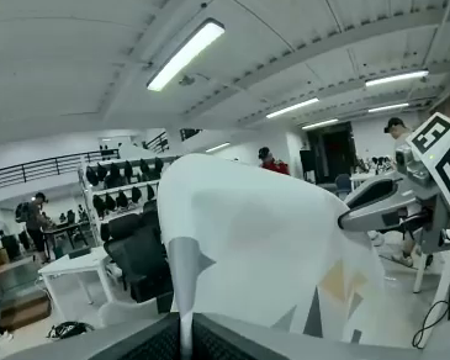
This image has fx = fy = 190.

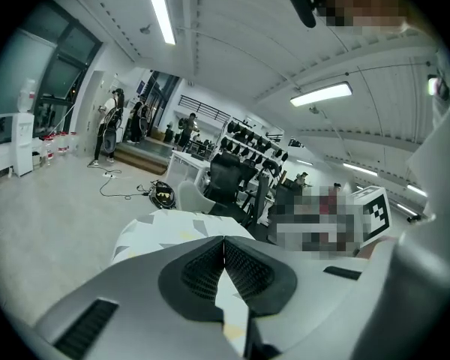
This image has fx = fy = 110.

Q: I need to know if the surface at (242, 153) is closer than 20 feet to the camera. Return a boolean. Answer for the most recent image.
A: True
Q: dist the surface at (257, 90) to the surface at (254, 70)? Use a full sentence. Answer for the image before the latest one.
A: The direct distance between the surface at (257, 90) and the surface at (254, 70) works out to 3.0 feet.
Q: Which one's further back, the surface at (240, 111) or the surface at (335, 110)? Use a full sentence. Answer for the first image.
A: Between the surface at (240, 111) and the surface at (335, 110), the more distant from the lens is the surface at (335, 110).
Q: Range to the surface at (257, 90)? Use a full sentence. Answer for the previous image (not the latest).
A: Relative to the camera, the surface at (257, 90) sits at a depth of 13.4 feet.
